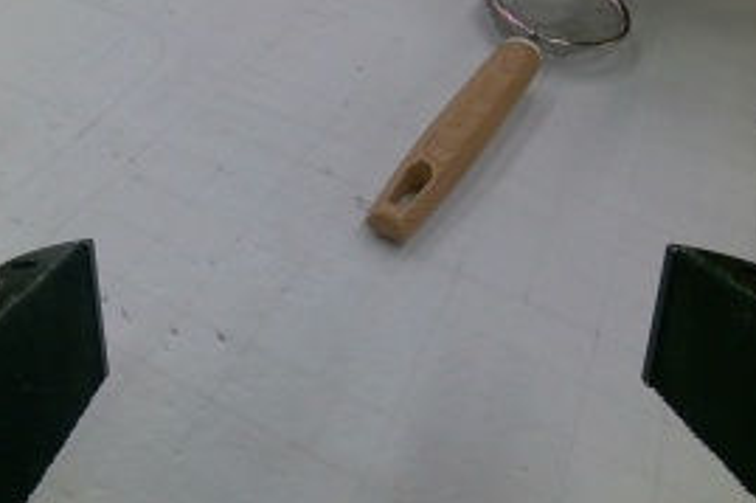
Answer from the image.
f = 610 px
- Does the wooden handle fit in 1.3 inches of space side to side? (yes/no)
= yes
